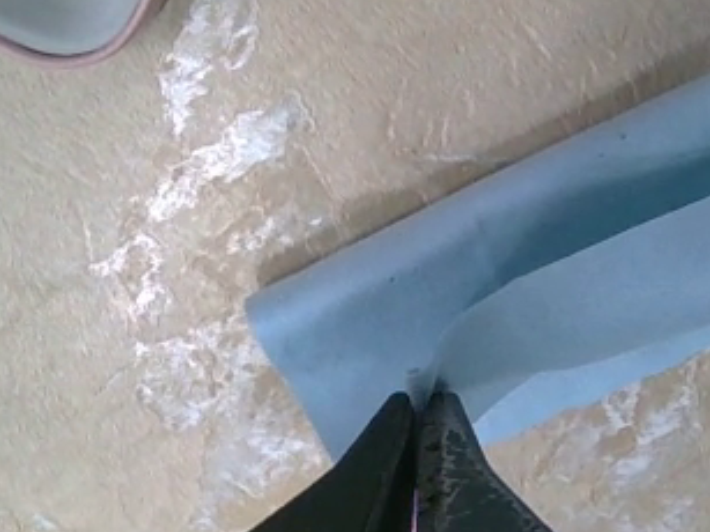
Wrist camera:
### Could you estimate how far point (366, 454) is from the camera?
Close to 114 millimetres.

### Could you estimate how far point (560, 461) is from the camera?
Close to 186 millimetres.

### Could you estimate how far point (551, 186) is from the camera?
Close to 155 millimetres.

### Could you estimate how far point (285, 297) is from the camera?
Close to 164 millimetres.

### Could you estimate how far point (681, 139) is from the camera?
Close to 151 millimetres.

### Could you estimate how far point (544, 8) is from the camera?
Close to 152 millimetres.

